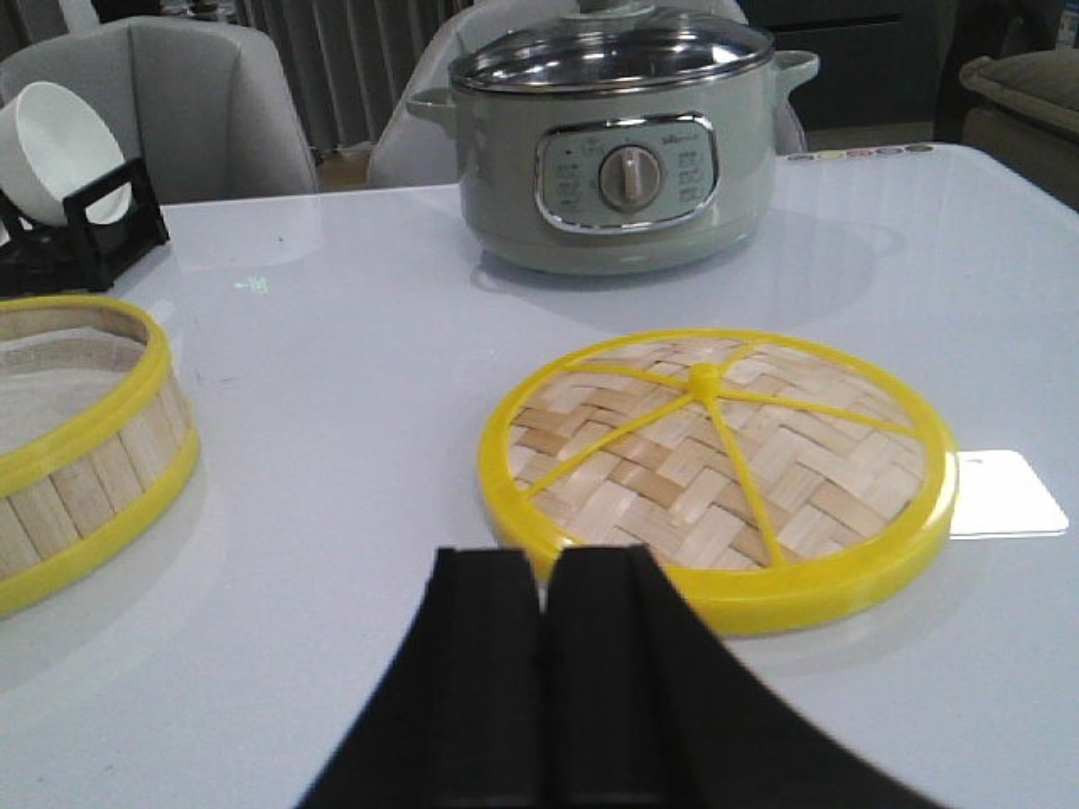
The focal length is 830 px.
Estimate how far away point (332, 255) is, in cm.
71.2
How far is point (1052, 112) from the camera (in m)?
1.300
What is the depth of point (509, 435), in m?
0.411
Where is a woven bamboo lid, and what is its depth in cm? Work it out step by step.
Position in the image: (781, 472)
Edges: (487, 425), (946, 527)
Apparent size = sqrt((946 - 487)^2 + (527 - 425)^2) = 470 px
Actual size ≈ 21.1 cm
Depth = focal length * actual size / apparent size = 830 * 21.1 / 470 = 37.3 cm
